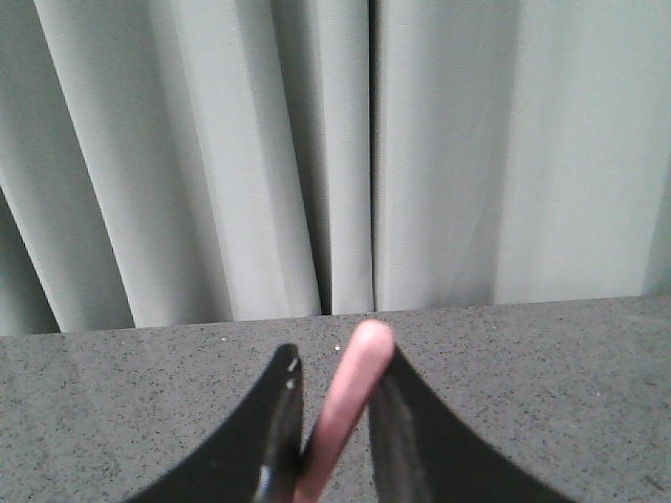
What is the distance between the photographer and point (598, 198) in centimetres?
44.4

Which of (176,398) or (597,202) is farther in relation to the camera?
(597,202)

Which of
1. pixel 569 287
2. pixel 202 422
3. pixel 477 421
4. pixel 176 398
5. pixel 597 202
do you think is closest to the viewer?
pixel 477 421

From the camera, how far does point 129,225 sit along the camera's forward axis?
0.471 metres

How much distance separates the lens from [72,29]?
1.305 ft

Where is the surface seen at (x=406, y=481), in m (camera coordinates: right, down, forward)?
(0.010, 0.032, 0.069)

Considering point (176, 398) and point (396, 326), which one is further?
point (396, 326)

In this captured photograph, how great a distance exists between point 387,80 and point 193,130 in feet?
0.595

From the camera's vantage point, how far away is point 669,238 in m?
0.448

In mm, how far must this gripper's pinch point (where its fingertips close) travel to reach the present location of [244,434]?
43

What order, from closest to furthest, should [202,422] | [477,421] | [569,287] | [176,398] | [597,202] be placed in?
[477,421]
[202,422]
[176,398]
[597,202]
[569,287]

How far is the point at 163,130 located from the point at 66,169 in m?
0.100

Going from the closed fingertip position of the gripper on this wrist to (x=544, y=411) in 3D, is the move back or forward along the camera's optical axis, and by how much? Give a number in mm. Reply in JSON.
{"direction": "forward", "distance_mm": 245}

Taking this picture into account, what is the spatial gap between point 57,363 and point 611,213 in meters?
0.509

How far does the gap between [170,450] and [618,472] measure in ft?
0.955

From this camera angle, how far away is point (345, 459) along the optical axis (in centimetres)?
34.3

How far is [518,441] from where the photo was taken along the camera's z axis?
341 mm

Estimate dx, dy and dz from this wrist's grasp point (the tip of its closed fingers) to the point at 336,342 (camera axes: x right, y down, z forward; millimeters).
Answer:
(0, 59, 341)

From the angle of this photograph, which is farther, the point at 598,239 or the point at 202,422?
the point at 598,239

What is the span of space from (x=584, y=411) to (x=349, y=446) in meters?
0.163

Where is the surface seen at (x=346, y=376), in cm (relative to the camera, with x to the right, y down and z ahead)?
(0.3, 2.5, 9.5)

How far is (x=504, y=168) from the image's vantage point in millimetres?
467

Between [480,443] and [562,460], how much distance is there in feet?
0.983

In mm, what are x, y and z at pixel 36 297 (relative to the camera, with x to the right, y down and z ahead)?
(-307, 60, 540)

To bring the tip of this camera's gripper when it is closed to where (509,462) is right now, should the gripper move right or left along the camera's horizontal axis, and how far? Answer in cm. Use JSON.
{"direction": "right", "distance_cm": 2.0}

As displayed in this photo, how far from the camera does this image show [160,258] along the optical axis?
49.6 cm

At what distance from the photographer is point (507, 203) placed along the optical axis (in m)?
0.481
